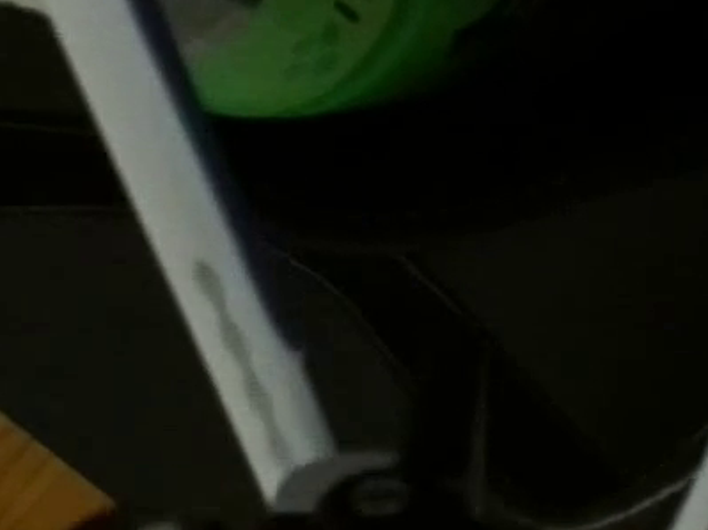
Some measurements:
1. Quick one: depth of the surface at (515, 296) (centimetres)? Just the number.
44.4
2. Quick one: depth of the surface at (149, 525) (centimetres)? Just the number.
11.4
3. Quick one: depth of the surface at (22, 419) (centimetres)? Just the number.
50.5
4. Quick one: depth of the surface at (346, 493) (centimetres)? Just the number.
12.0
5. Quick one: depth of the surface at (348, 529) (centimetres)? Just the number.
11.6
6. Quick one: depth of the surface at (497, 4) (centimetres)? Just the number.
23.0
